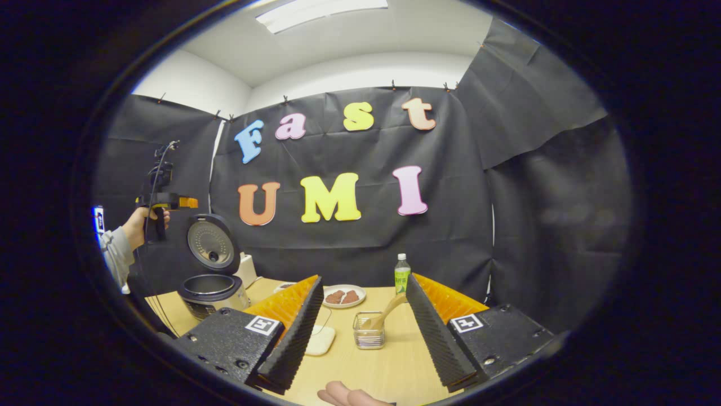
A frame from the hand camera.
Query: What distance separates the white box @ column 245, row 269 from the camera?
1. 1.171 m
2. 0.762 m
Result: 2
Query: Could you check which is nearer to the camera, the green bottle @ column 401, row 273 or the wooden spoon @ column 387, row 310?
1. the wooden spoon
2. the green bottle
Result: 1
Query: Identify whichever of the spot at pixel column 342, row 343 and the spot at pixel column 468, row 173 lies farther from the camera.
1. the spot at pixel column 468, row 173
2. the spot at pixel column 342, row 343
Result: 1
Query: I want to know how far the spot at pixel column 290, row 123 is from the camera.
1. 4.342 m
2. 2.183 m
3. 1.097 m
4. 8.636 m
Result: 3
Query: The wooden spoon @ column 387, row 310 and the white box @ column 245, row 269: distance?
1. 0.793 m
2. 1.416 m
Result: 1
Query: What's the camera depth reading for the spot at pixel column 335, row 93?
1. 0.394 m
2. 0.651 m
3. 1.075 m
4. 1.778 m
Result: 3
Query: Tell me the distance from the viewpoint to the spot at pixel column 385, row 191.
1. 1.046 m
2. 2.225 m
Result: 1
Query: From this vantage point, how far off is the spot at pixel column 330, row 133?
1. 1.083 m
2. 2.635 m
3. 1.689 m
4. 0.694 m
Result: 1
